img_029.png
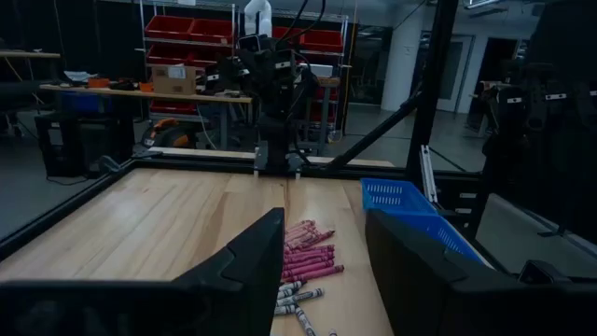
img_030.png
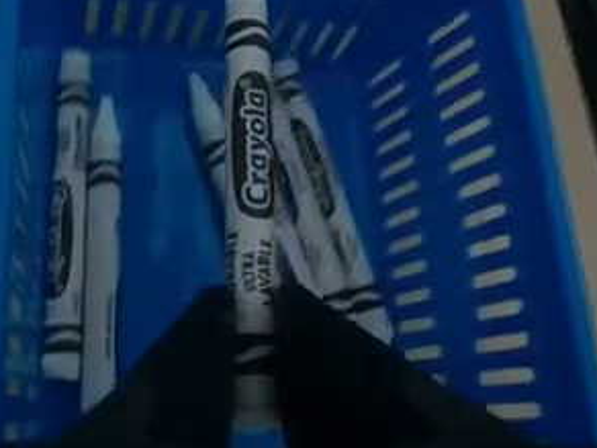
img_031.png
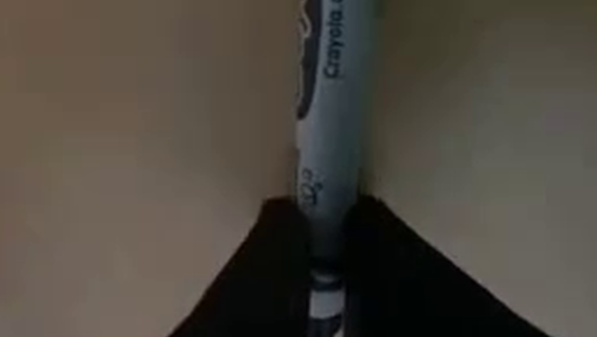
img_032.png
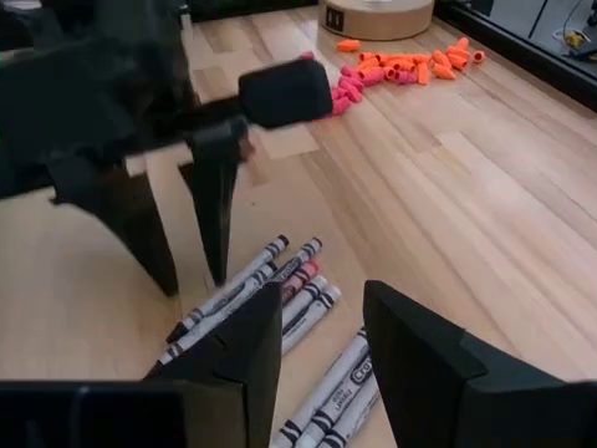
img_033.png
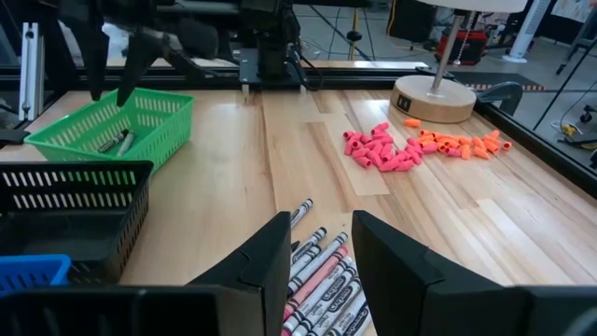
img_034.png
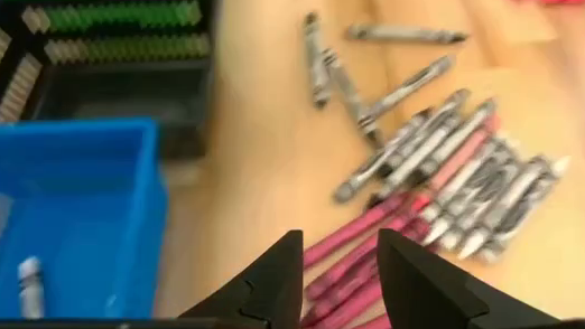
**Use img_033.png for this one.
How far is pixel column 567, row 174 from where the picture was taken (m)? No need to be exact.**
roughly 0.4m

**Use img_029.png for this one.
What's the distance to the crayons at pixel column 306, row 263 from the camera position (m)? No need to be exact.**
roughly 0.4m

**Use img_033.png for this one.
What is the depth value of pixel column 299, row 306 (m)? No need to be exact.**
roughly 0.2m

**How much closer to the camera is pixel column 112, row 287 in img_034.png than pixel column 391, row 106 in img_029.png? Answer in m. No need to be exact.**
5.0m

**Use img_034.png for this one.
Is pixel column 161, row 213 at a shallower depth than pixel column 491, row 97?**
yep

